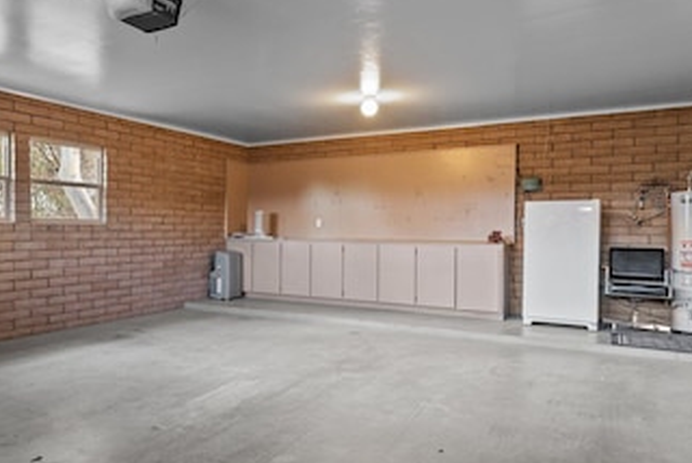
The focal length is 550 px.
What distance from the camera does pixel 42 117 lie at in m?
6.10

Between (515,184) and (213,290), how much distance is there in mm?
4859

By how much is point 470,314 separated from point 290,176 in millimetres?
3769

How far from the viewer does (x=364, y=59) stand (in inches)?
203

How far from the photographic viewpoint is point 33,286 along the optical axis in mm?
5961

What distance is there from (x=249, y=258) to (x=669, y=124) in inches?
239

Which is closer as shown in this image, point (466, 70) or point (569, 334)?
point (466, 70)

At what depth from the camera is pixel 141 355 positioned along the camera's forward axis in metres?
5.20

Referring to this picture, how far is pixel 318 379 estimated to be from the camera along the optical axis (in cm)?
466

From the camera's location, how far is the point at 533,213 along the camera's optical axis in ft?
24.3

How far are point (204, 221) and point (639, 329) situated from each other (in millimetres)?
6148

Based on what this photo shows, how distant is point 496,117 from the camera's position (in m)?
8.01

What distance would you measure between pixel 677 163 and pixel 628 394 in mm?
3853

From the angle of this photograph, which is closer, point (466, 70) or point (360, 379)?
point (360, 379)

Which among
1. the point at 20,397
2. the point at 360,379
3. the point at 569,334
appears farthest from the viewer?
the point at 569,334

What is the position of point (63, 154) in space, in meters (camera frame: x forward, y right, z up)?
(6.48, -3.61, 0.98)

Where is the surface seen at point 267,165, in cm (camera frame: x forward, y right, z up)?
(978, -150, 118)

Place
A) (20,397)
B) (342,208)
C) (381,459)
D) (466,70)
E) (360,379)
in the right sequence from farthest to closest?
(342,208)
(466,70)
(360,379)
(20,397)
(381,459)

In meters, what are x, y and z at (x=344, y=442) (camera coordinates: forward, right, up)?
(3.31, -0.04, -1.26)

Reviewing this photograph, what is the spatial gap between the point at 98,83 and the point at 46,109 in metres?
1.10

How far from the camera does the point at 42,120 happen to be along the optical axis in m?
6.10

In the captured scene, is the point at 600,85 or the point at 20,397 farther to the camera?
the point at 600,85

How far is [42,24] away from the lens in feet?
12.7
